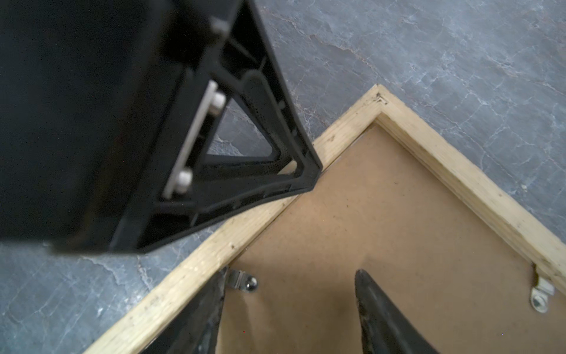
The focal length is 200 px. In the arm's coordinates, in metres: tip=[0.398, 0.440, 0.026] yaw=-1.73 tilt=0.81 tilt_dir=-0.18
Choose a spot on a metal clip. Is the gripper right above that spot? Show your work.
Metal clip: at (242, 281)
Going straight down, the gripper lands at: (287, 280)
Offset right in the picture ≈ -0.023 m
Offset up in the picture ≈ -0.001 m
Picture right, in the arm's axes = (cos(yaw), sin(yaw)) = (cos(-1.73), sin(-1.73)) = (-0.159, -0.987)
Picture up, in the arm's axes = (-sin(yaw), cos(yaw)) = (0.987, -0.159)
Move = offset right × picture right + offset up × picture up = -0.023 × (-0.159, -0.987) + (-0.001) × (0.987, -0.159) = (0.003, 0.023) m
Target = tip + move = (0.398, 0.440) + (0.003, 0.023) = (0.401, 0.463) m
Distance to move = √(0.003² + 0.023²) = 0.023 m
Lined up (within 0.02 m)? 0.023 ≥ 0.02, so no
